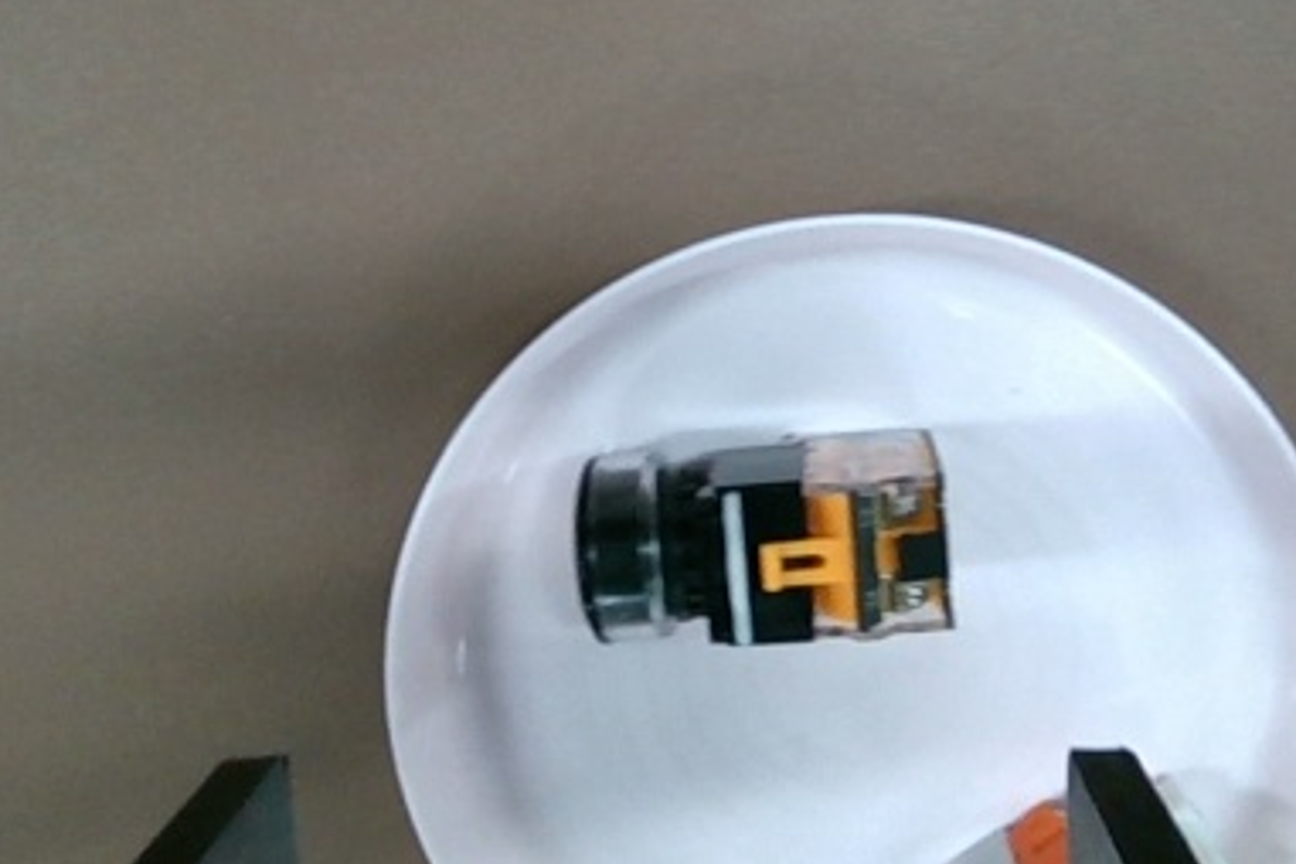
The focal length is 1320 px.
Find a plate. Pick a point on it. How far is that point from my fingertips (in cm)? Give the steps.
Where the fingertips would meet: pixel (678, 777), depth ≈ 16.4 cm
Plate: pixel (685, 835), depth ≈ 27.0 cm
Ahead = object depth - fingertip depth = 27.0 - 16.4 = 10.6 cm
Right of the fingertips ≈ -0.6 cm
Down from the fingertips ≈ 5.1 cm
Straight-line distance = √(ahead² + right² + down²) = √(10.6² + (-0.6)² + 5.1²) = 11.8 cm
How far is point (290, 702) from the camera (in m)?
0.272
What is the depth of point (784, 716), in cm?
26.7
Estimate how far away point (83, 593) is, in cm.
27.0
